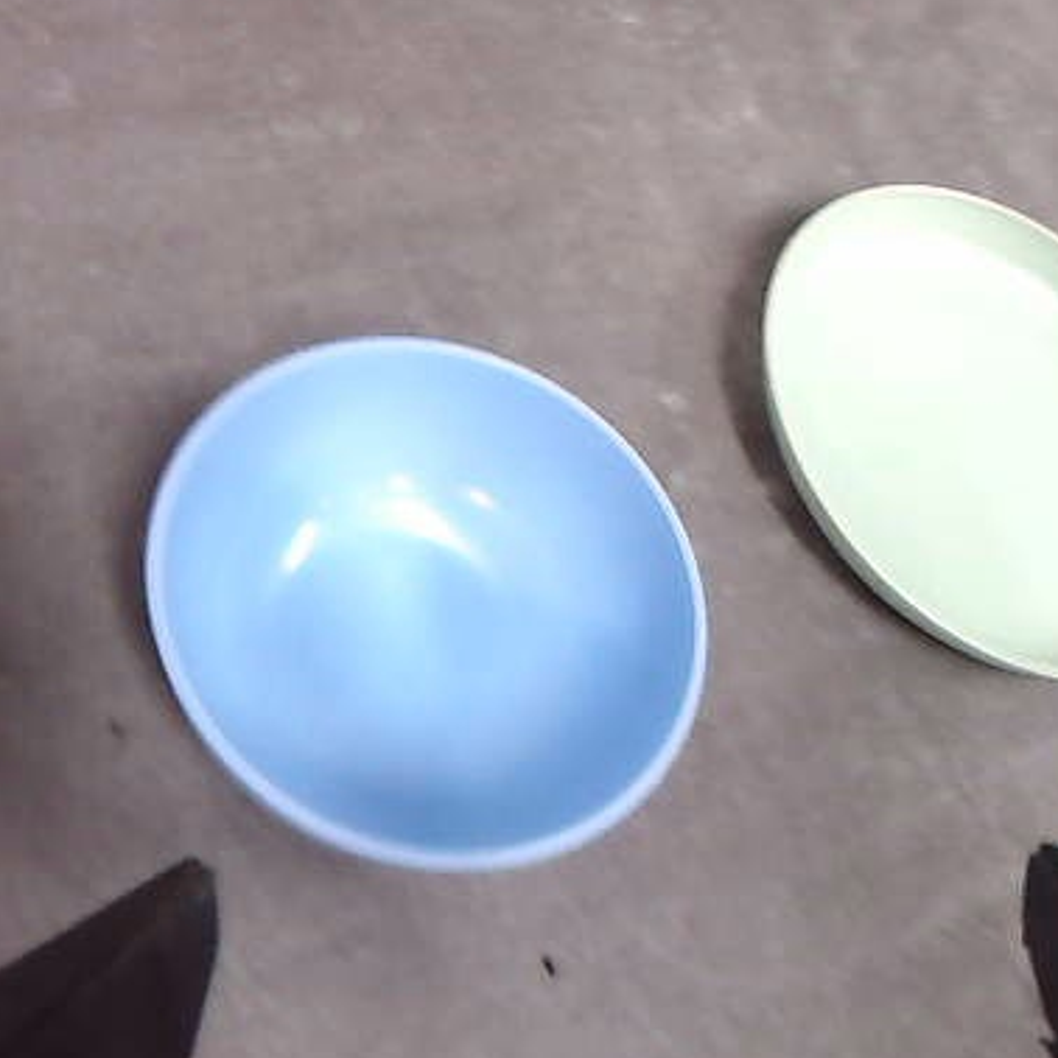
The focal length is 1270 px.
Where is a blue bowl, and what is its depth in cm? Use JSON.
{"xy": [426, 594], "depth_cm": 35.3}
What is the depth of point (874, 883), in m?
0.384
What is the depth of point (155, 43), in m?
0.404
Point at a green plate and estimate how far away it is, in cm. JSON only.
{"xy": [1000, 435], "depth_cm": 48.2}
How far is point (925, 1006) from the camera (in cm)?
37.4
